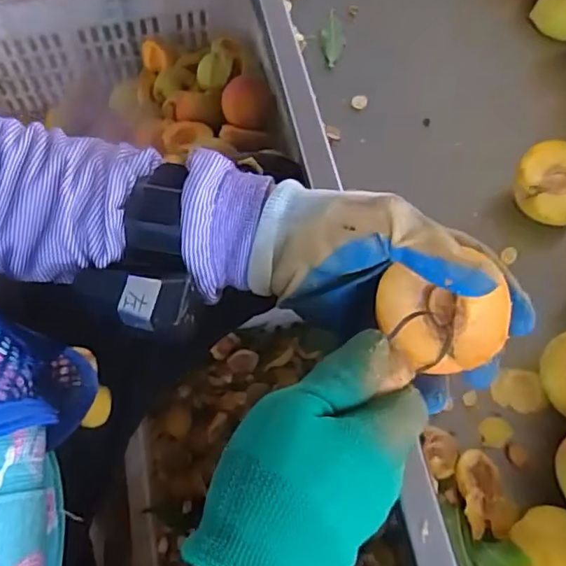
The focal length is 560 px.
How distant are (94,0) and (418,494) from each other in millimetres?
692

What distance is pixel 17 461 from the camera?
24.3 centimetres

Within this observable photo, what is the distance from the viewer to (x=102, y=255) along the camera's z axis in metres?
0.303

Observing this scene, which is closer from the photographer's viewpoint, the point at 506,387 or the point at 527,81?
the point at 506,387

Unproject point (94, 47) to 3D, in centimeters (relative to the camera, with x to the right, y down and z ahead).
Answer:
(-27.0, -33.7, 76.0)

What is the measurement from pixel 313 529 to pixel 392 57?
1.696 feet

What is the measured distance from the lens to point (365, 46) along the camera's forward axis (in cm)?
59.8

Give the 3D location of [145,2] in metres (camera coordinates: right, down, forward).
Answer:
(-0.186, -0.379, 0.716)

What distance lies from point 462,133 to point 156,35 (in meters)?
0.440

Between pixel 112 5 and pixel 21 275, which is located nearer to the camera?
pixel 21 275

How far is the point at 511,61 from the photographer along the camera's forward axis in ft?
1.857

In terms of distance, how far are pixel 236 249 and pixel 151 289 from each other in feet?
0.166

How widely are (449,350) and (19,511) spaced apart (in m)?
0.209

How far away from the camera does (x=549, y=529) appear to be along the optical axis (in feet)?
1.101

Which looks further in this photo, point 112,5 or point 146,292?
point 112,5

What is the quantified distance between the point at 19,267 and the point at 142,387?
9.98 inches

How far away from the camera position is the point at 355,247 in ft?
0.906

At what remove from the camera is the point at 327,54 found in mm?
502

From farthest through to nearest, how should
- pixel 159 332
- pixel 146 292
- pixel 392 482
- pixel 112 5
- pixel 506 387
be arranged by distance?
pixel 112 5, pixel 159 332, pixel 506 387, pixel 146 292, pixel 392 482

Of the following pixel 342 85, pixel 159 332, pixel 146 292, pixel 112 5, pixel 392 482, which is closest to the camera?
pixel 392 482

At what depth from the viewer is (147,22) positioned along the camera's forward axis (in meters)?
0.745

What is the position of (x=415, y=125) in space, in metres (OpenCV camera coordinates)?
(0.143, -0.172, 0.610)

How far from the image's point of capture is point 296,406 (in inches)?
9.55
